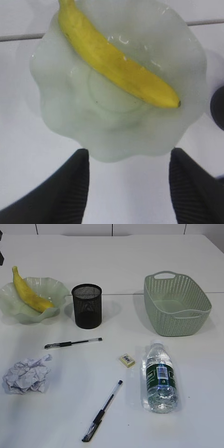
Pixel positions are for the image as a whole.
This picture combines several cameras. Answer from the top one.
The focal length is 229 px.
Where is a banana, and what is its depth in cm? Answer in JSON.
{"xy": [116, 65], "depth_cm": 29.8}
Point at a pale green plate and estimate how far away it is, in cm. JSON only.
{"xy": [70, 117], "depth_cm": 30.4}
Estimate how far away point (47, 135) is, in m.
0.31
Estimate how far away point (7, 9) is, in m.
0.32
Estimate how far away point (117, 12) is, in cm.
30.9
